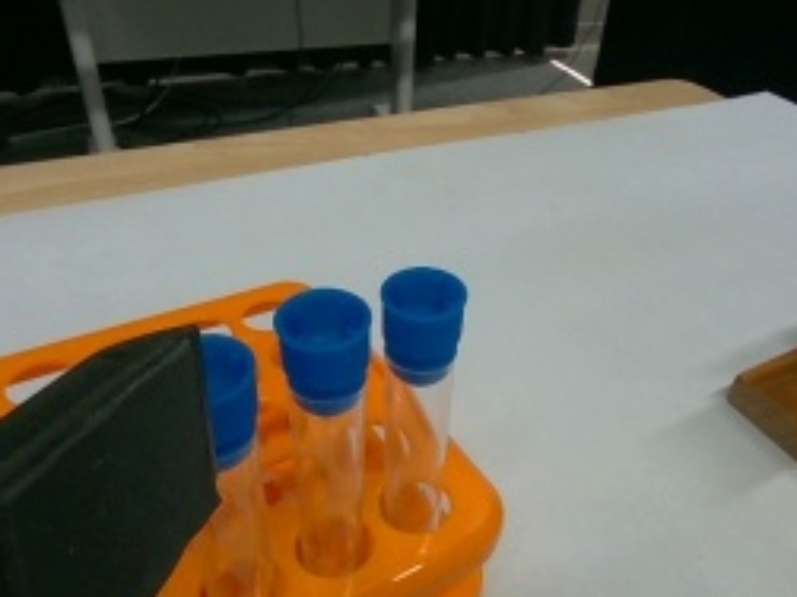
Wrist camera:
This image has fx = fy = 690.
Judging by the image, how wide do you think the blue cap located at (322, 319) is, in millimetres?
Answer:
14 millimetres
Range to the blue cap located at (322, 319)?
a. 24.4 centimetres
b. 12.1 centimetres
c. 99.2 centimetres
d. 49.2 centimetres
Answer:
b
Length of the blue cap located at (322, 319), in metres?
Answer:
0.022 metres
